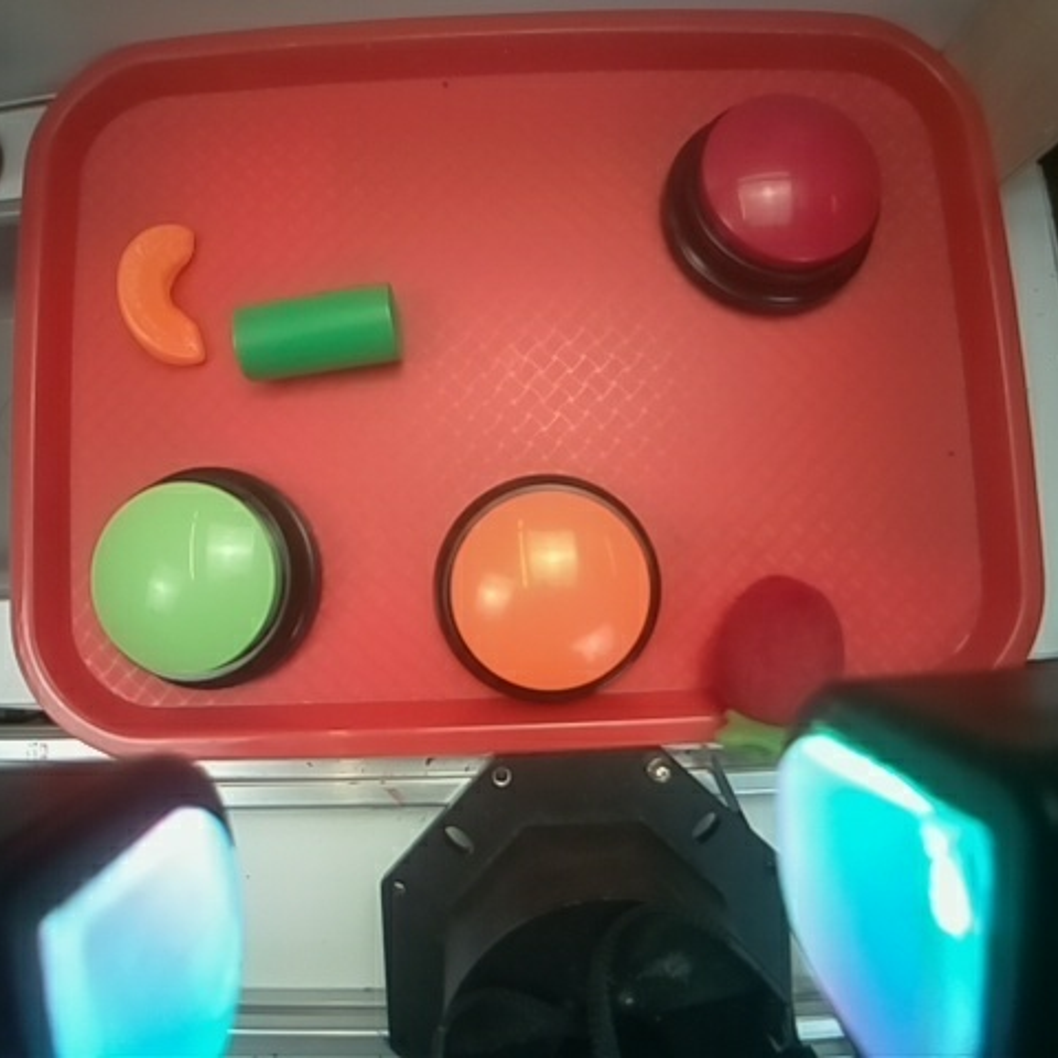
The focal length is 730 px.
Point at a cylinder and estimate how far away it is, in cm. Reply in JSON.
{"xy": [314, 329], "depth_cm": 27.3}
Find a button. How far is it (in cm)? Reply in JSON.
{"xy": [190, 580], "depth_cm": 25.9}
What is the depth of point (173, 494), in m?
0.260
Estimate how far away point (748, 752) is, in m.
0.289
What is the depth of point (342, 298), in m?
0.274
